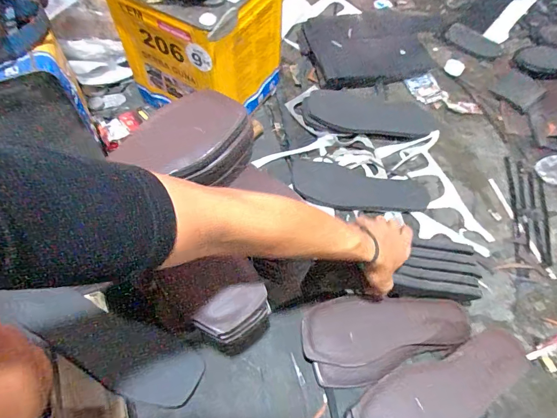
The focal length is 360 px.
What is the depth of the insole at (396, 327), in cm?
55.2
